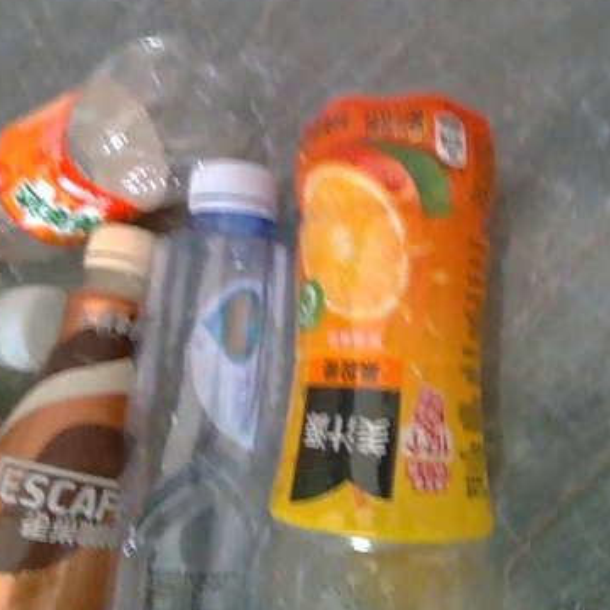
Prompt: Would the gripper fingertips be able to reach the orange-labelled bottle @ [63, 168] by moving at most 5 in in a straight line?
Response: no

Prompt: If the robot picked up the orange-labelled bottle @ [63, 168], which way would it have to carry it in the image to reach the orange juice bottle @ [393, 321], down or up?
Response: down

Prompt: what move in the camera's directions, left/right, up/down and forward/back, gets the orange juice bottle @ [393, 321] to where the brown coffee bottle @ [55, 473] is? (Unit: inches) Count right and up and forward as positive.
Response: (-4.1, -2.1, 1.2)

